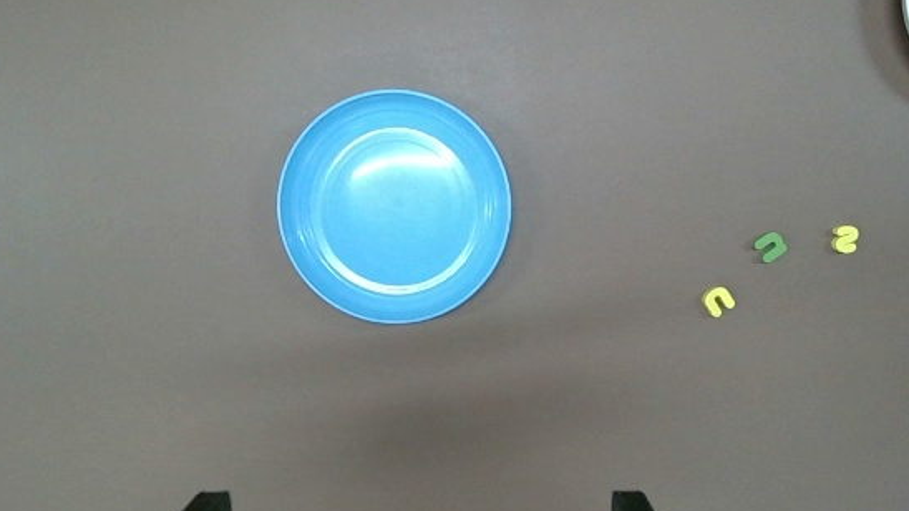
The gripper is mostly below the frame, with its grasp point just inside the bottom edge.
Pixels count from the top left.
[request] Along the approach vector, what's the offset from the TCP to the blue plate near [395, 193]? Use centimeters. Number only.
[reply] 40.2
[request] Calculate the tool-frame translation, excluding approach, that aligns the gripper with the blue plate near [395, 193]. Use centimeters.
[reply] left 5.0; up 8.7
